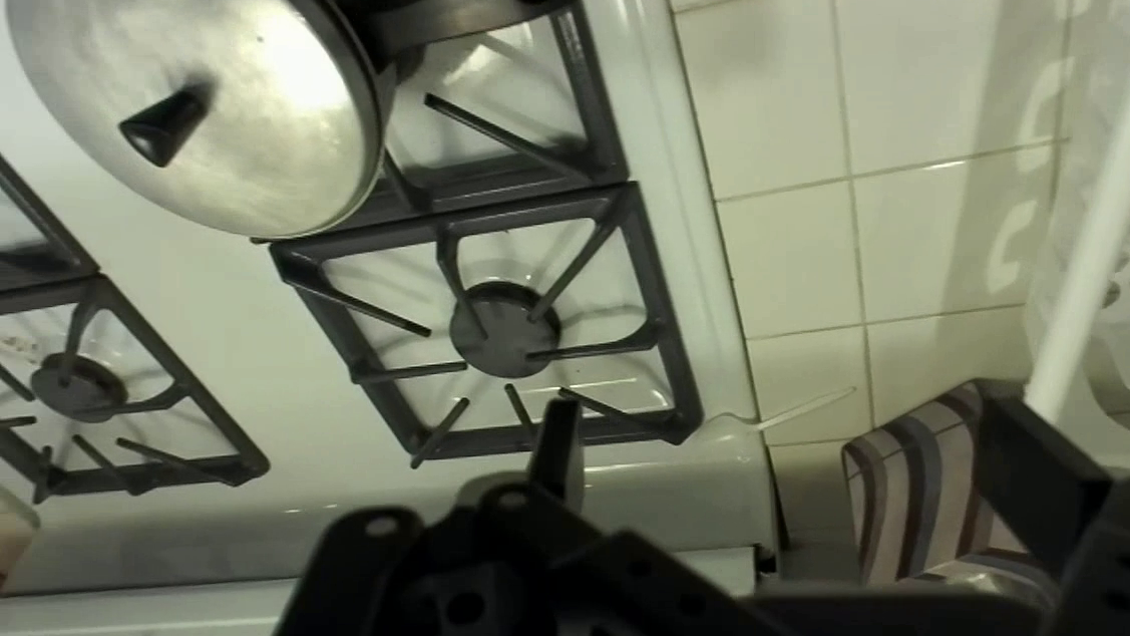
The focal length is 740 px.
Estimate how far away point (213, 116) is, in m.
0.337
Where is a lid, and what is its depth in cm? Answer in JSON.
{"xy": [257, 60], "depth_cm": 31.7}
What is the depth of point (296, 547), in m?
0.779
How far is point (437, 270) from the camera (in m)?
0.522
